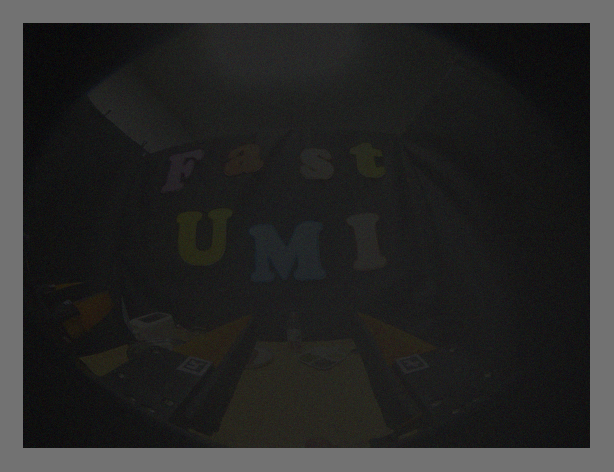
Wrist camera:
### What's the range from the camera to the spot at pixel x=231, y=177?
Approximately 95.7 centimeters.

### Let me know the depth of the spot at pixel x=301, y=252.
Approximately 86.6 centimeters.

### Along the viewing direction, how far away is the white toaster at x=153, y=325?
Approximately 47.0 centimeters.

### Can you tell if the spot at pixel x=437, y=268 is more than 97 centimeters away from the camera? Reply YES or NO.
NO.

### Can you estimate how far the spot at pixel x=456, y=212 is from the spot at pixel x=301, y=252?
Approximately 74.9 centimeters.

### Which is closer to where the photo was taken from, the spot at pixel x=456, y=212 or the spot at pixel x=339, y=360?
The spot at pixel x=339, y=360.

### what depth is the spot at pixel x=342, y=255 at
Approximately 85.9 centimeters.

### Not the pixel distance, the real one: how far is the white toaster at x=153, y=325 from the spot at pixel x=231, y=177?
Approximately 92.1 centimeters.

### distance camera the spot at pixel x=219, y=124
Approximately 203.6 centimeters.

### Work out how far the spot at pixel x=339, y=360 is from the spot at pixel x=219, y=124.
Approximately 306.8 centimeters.

